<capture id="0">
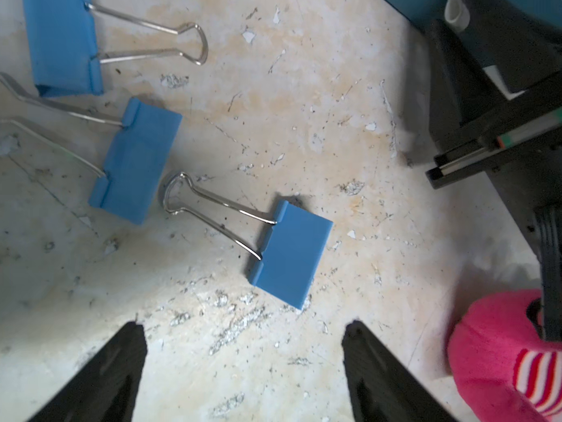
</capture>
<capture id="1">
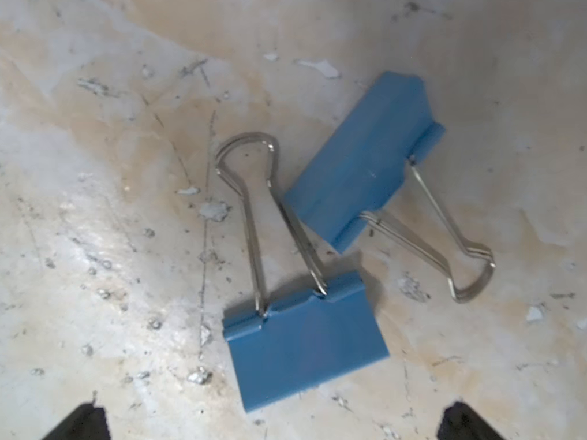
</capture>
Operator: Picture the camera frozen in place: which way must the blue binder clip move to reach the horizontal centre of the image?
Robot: Left
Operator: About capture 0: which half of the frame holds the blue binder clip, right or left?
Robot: Left
